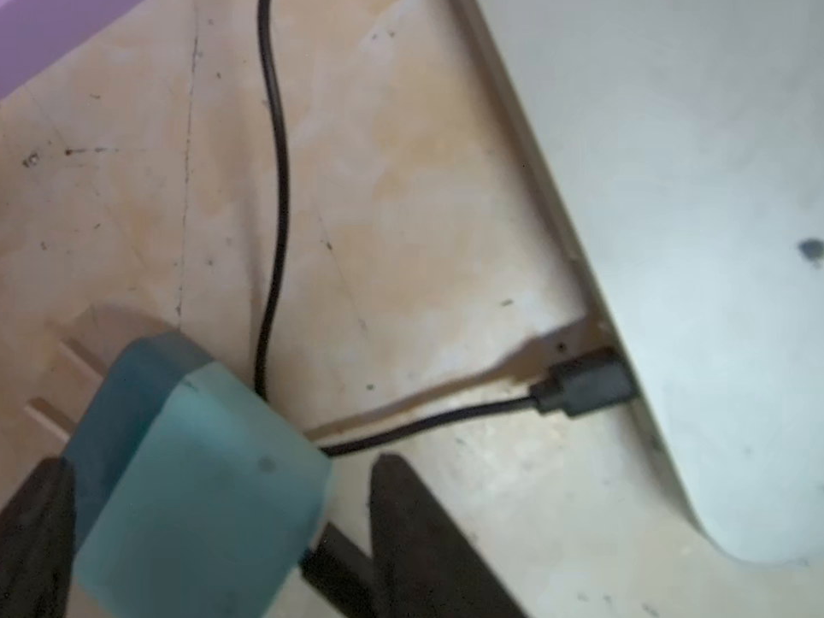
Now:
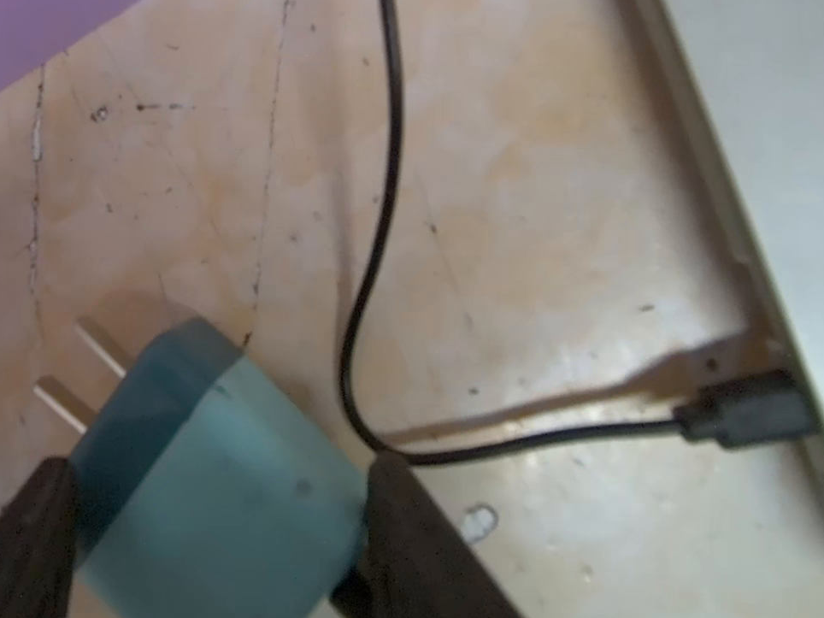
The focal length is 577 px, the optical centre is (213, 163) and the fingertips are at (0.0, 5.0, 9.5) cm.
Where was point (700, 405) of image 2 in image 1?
[548, 382]
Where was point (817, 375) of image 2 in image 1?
[631, 349]
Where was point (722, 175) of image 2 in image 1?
[552, 189]
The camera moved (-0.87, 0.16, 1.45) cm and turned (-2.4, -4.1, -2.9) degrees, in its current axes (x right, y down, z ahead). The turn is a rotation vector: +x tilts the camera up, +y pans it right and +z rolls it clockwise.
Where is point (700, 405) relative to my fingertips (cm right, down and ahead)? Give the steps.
Match in image 1: (548, 382)
Lens distortion: small
Without the rotation = (548, 382) rotated by (2.4, 4.1, 2.9) degrees = (588, 382)
Shift in x = 588 - 700 = -112 px
Pixels from centre = 588 - 213 = 375 px
Depth = (focal length · move right - pixels from centre · move ahead) / shift = (577 · (-0.87) - 375 · 1.45) / (-112) = (-501.99 - 543.75) / (-112) = -1045.74 / (-112) = 9.3 cm
Right of the camera ≈ 7.8 cm
Down from the camera ≈ 3.7 cm
Offset = (right, down, depth) - fingertips = (7.8, 3.7, 9.3) - (0.0, 5.0, 9.5) = (7.8, -1.3, -0.2) cm
Between the fingers? no
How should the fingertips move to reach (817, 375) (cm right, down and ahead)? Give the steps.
Match in image 1: (631, 349)
Lens distortion: small
Without the rotation = (631, 349) rotated by (2.4, 4.1, 2.9) degrees = (681, 355)
Shift in x = 681 - 817 = -136 px
Pixels from centre = 681 - 213 = 468 px
Depth = (focal length · move right - pixels from centre · move ahead) / shift = (577 · (-0.87) - 468 · 1.45) / (-136) = (-501.99 - 678.6) / (-136) = -1180.59 / (-136) = 8.7 cm
Right of the camera ≈ 9.1 cm
Down from the camera ≈ 3.0 cm
Offset = (right, down, depth) - fingertips = (9.1, 3.0, 8.7) - (0.0, 5.0, 9.5) = (9.1, -2.0, -0.8) cm
Between the fingers? no
